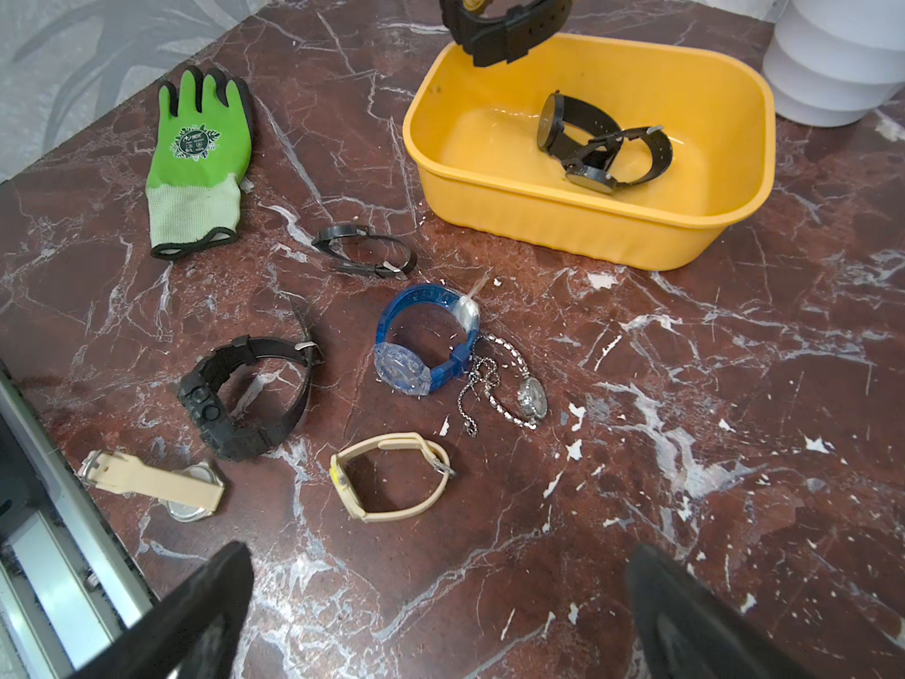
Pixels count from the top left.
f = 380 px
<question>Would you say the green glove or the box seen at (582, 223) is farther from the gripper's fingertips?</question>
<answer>the green glove</answer>
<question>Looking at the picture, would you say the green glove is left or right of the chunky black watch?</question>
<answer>left</answer>
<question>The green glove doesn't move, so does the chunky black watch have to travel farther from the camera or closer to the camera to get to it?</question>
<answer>farther</answer>
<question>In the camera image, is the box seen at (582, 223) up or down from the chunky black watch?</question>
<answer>down</answer>
